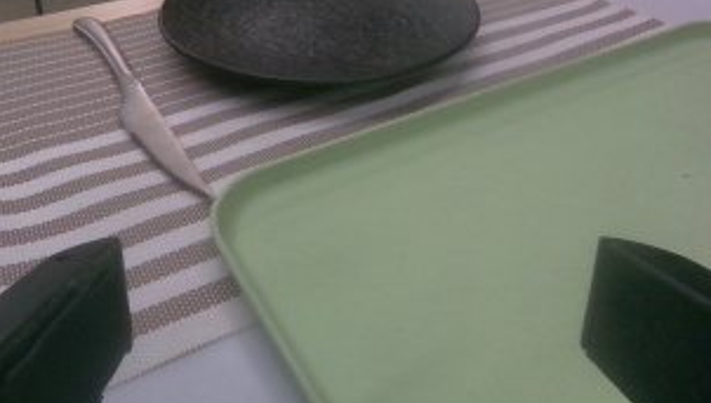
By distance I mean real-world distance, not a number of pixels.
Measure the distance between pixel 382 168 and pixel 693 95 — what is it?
0.655ft

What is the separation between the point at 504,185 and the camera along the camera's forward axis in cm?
24.5

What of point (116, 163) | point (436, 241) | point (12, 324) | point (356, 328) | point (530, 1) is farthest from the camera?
point (530, 1)

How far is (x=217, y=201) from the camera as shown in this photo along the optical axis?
20.8cm

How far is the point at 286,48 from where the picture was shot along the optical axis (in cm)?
32.5

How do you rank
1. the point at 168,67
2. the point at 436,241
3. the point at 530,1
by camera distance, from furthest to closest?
the point at 530,1 > the point at 168,67 > the point at 436,241

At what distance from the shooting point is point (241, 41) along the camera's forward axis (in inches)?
12.81

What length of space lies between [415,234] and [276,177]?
0.066 metres

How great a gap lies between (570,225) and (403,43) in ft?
0.524

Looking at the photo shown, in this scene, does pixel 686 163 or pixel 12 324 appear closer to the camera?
pixel 12 324

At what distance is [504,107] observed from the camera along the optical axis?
0.954ft

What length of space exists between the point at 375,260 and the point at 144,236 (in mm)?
97

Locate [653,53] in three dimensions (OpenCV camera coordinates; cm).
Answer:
(19.0, -9.5, 35.2)

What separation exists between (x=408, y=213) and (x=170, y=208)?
106 mm

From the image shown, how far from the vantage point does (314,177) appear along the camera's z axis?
237 mm

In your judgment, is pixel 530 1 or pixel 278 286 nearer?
pixel 278 286

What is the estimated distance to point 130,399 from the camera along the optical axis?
0.157 metres

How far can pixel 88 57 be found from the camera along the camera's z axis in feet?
1.063

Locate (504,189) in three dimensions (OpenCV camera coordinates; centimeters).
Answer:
(6.8, -0.5, 24.3)

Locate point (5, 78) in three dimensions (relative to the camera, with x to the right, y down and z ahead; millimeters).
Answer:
(-217, -76, 300)

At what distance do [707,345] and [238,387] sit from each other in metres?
0.132

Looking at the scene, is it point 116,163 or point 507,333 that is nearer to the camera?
point 507,333

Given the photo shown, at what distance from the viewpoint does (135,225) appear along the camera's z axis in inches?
8.38
